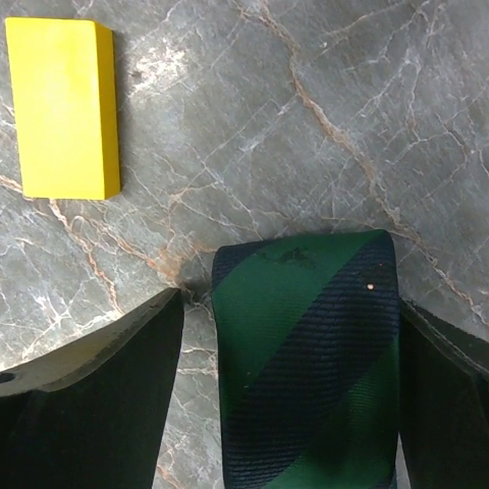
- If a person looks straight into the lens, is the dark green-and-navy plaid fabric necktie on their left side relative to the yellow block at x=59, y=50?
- yes
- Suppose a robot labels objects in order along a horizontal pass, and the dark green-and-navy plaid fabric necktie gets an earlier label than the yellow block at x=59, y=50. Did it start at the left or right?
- right
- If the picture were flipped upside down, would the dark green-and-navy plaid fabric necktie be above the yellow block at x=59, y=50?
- yes
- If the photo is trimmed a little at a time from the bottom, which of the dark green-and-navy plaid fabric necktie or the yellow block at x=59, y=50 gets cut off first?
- the dark green-and-navy plaid fabric necktie
